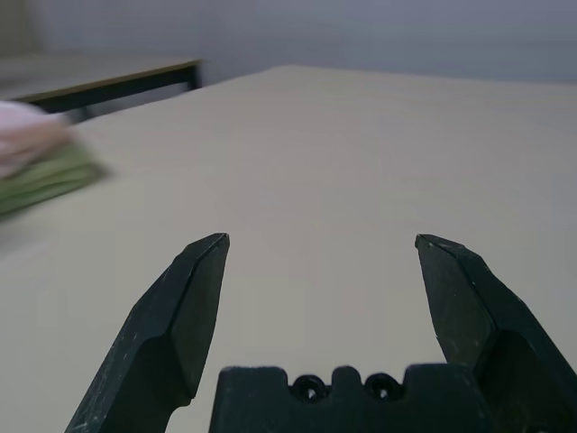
Of pixel <467, 152> and pixel <536, 305>, the one with the larger depth is pixel <467, 152>.
Of pixel <36, 94> and pixel <170, 160>, the one with the larger depth is pixel <36, 94>.
Of pixel <268, 268> and pixel <292, 226>, the one with the larger depth is pixel <292, 226>.
Pixel <467, 152> and pixel <170, 160> are 0.44 meters apart.
As the crow flies, pixel <536, 305> to pixel <36, 94> is 1.20 meters.
The straight-line distance between pixel <292, 226> and pixel <268, 268> is 0.07 meters.
